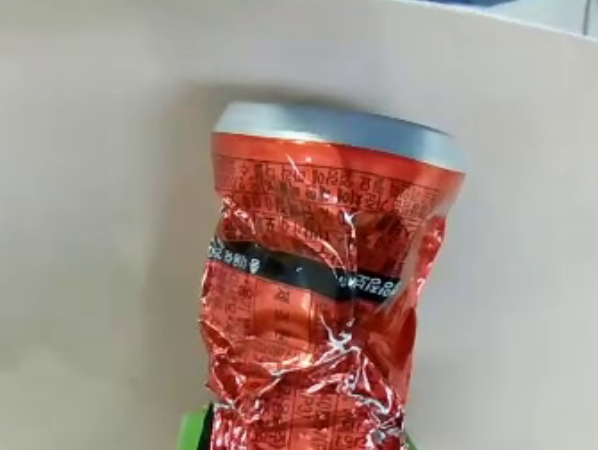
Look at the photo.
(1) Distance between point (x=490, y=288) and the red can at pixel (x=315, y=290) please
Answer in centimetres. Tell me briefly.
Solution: ~7 centimetres
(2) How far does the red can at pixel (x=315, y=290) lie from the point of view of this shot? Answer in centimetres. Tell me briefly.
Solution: Around 12 centimetres.
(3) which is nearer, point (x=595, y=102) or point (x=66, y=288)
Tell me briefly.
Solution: Going with point (x=66, y=288).
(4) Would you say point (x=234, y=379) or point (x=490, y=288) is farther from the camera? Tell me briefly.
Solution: Point (x=490, y=288), it's more distant.
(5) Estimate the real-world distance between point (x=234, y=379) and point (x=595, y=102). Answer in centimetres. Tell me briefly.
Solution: approx 13 centimetres
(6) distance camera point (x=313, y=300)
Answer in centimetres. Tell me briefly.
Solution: It's roughly 12 centimetres from the lens.
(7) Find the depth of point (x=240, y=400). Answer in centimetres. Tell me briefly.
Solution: 12 centimetres from the camera.
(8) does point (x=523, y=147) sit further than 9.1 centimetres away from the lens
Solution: yes
